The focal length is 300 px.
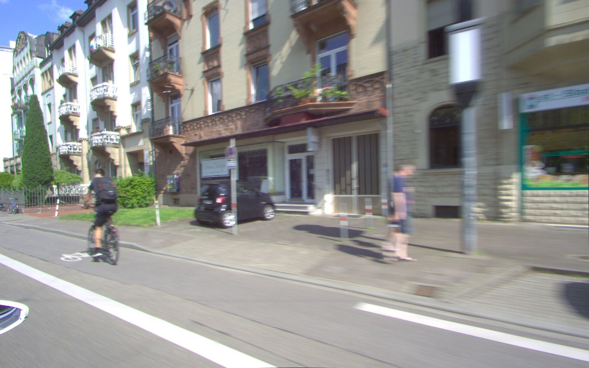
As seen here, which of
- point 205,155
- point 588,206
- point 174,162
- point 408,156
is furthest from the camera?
point 174,162

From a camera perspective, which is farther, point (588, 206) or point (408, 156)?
point (408, 156)

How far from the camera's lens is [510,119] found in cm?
822

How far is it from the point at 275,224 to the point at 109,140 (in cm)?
1896

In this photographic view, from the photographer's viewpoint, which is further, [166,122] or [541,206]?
[166,122]

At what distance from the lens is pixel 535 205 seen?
834 centimetres

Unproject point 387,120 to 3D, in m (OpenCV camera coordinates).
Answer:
(3.36, -2.39, 10.85)

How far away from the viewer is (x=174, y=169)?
19293mm

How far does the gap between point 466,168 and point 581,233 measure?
3.84 m

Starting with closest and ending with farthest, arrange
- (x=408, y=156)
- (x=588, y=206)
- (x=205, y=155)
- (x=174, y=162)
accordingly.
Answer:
1. (x=588, y=206)
2. (x=408, y=156)
3. (x=205, y=155)
4. (x=174, y=162)

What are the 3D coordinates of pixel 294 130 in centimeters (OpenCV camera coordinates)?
(-2, -252, 1332)

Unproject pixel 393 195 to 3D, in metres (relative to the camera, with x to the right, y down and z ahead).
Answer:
(1.80, 0.10, 5.52)

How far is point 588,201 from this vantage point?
7676 millimetres

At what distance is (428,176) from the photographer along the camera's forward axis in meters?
10.0

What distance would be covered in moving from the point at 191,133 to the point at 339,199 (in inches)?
411

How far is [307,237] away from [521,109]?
694cm

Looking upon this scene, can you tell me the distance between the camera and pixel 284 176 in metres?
14.6

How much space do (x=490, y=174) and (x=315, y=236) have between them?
564 cm

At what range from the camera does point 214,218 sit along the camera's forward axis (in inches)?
393

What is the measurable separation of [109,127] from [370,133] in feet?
74.2

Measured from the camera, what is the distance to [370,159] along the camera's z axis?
456 inches

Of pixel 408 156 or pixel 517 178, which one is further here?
pixel 408 156

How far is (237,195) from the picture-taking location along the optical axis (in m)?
10.3
